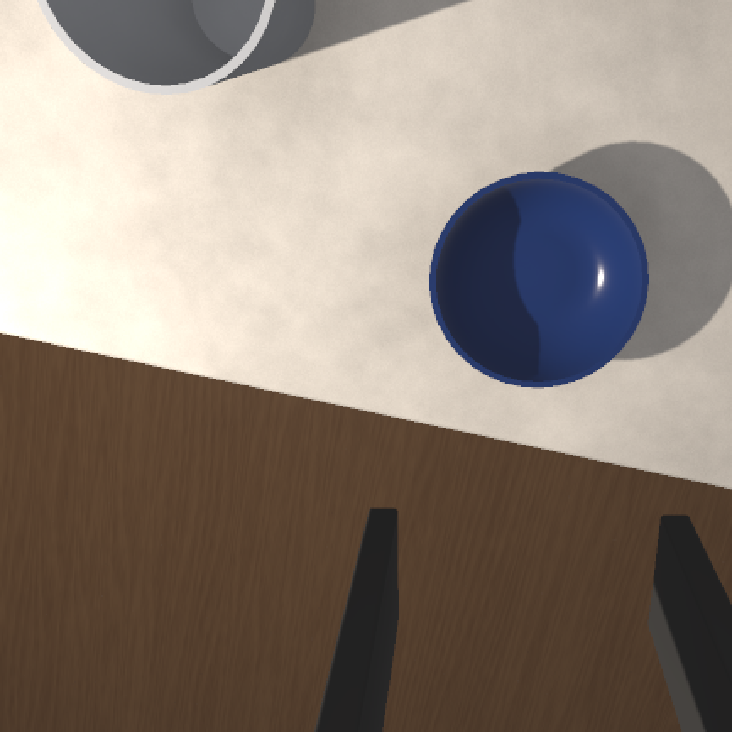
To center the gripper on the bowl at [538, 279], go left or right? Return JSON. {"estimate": "right"}
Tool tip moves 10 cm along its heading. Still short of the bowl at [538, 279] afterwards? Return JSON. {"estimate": true}
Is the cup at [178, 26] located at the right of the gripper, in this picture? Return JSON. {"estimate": false}
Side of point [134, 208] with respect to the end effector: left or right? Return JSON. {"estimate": "left"}
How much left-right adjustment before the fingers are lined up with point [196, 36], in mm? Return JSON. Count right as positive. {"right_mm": -131}
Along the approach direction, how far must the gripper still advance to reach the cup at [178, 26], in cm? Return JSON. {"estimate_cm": 27.0}
